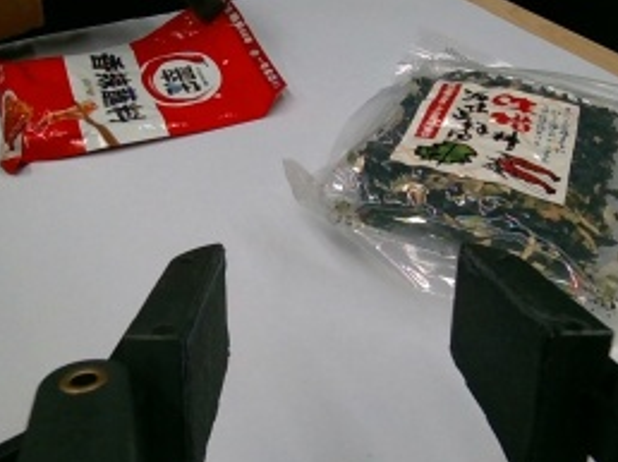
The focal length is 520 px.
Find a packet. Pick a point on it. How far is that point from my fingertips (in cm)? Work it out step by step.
Where the fingertips would meet: at (337, 277), depth: about 11.2 cm
Packet: at (178, 84), depth: about 41.5 cm
Ahead = object depth - fingertip depth = 41.5 - 11.2 = 30.3 cm
Right of the fingertips: about -10.3 cm
Down from the fingertips: about -13.6 cm
Distance = sqrt(ahead^2 + right^2 + down^2) = sqrt(30.3^2 + (-10.3)^2 + (-13.6)^2) = 34.8 cm
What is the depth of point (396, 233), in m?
0.274
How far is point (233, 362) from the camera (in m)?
0.245
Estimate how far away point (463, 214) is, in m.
0.279
